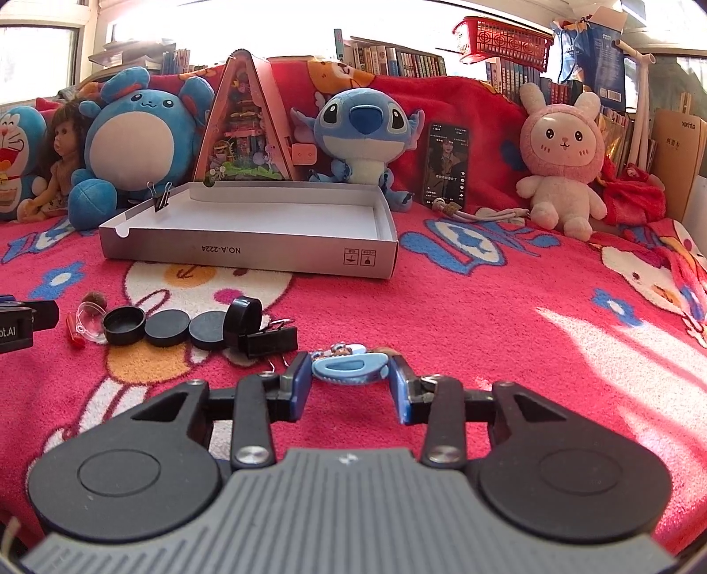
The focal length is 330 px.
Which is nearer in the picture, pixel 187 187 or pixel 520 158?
pixel 187 187

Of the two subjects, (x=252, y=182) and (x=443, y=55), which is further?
(x=443, y=55)

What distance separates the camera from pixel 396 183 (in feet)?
1.82

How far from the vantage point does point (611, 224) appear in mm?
464

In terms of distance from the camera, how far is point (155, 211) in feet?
1.23

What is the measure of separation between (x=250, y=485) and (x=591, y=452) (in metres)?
0.07

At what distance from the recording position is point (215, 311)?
0.21 m

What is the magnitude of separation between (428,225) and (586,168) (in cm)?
33.1

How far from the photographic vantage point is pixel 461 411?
0.241 feet

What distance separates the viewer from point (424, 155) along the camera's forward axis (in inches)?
21.27

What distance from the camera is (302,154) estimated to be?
19.01 inches

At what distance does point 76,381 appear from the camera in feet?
0.47

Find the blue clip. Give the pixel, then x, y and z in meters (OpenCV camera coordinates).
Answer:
(349, 367), at (0.000, 0.039, 0.144)

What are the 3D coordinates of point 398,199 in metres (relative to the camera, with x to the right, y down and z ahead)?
(0.072, -0.121, 0.474)

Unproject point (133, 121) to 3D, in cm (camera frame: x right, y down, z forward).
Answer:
(-32.6, -24.1, 37.4)

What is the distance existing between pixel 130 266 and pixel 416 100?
525mm

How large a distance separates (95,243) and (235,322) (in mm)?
279

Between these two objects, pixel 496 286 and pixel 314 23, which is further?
pixel 314 23
